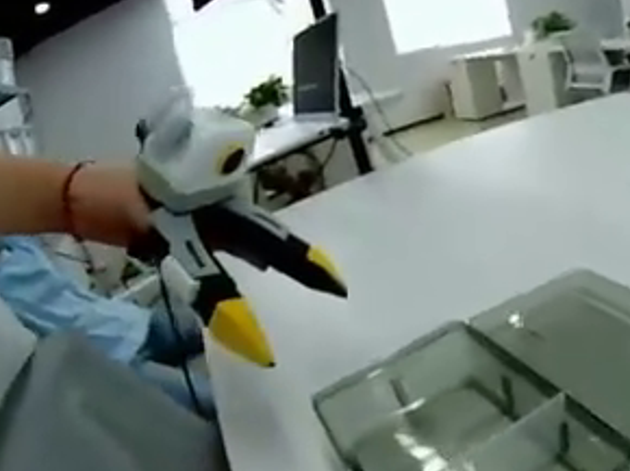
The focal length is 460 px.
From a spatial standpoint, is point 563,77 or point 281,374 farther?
point 563,77

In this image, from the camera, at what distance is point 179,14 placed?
4555 mm

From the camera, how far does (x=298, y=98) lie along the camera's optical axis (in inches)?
46.06

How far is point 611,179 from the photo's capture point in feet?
1.755

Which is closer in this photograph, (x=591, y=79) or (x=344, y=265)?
(x=344, y=265)

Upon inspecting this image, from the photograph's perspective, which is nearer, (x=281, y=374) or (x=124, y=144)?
(x=281, y=374)

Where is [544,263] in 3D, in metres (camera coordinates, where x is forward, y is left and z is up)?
(0.403, -0.219, -0.024)

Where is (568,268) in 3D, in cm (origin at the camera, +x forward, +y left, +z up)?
(38.2, -23.4, -2.7)

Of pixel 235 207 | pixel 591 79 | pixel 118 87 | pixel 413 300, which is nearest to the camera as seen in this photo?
pixel 235 207

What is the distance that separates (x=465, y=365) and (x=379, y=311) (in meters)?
0.145

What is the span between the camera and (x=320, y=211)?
2.624 ft

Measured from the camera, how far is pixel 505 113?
4.674 meters

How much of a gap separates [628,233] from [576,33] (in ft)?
12.146

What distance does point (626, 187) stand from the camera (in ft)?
1.632

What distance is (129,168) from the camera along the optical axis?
1.143ft

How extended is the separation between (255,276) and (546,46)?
3.754 m

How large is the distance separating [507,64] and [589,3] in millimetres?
2242

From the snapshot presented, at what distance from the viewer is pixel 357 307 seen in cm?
45.8

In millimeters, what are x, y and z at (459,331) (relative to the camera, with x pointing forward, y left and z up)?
(292, -96, -64)

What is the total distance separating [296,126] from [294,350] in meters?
0.787

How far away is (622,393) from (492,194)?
1.453ft

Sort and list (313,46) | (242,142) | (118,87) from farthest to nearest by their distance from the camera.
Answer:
(118,87)
(313,46)
(242,142)

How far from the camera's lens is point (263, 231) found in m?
0.373
